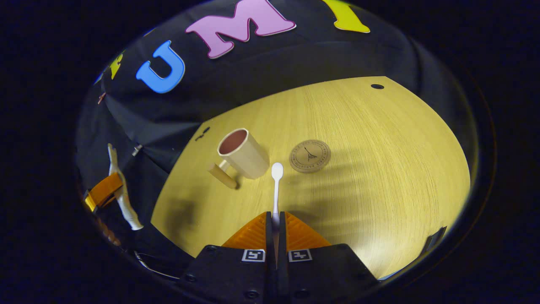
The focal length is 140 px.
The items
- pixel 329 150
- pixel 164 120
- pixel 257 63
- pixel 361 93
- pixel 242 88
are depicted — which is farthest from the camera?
pixel 164 120

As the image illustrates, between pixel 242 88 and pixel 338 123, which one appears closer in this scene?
pixel 338 123

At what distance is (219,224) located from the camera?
0.858ft

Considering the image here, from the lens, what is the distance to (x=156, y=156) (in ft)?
2.520

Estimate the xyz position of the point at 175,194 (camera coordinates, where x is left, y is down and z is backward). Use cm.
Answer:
(40.0, 18.4, -44.6)

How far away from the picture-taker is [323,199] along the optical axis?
0.208m

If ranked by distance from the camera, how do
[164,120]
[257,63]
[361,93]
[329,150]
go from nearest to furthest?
[329,150]
[361,93]
[257,63]
[164,120]

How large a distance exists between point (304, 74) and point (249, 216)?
613 mm

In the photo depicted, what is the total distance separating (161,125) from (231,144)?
78.5 centimetres

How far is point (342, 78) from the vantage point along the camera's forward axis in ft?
1.493

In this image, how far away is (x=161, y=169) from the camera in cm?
80.6

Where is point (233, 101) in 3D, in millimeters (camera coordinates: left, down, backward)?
(190, -320, -628)

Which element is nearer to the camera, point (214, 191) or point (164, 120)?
point (214, 191)

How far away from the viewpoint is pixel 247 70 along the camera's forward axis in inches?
18.21

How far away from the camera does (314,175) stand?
24.9cm

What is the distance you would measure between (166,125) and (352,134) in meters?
1.006

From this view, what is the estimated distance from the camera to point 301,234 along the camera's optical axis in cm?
9.5

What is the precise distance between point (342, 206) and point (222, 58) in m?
0.663

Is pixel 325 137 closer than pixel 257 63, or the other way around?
pixel 325 137

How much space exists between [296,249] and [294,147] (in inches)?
10.44

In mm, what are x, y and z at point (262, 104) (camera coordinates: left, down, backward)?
(39, -265, -579)

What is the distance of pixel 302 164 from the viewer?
0.276 meters

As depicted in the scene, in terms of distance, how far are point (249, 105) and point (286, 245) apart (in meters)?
0.678
